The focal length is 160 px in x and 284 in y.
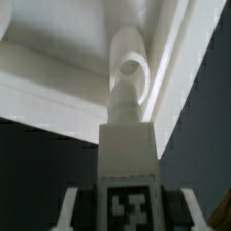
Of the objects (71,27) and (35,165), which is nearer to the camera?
(71,27)

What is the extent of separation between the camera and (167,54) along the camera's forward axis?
0.129m

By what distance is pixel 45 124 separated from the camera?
0.149m

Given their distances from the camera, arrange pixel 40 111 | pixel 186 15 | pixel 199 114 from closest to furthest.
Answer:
pixel 186 15
pixel 40 111
pixel 199 114

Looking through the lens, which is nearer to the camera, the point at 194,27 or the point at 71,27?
the point at 194,27

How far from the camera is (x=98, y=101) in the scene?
0.146m

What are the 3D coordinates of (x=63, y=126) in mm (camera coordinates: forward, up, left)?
(150, -7, 49)

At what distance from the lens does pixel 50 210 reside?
244 mm

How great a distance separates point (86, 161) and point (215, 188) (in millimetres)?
189

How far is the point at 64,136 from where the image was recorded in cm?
19.1

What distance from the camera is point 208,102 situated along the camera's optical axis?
0.601 ft

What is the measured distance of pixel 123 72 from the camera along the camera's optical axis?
16.0 centimetres

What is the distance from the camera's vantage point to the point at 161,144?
16.3cm

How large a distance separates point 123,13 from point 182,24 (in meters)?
0.049

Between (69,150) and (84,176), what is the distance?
3.3 centimetres

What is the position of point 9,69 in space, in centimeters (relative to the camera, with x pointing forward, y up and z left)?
(13.1, 2.0, 8.6)

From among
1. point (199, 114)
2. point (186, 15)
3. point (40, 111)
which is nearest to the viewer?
point (186, 15)

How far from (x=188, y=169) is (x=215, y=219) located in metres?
1.155

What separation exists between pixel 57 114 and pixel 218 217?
1305mm

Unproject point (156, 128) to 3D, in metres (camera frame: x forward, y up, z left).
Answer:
(0.154, -0.008, -0.037)

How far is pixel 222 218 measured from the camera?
1123 millimetres

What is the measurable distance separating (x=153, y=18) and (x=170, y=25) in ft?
0.080

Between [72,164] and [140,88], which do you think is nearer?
[140,88]
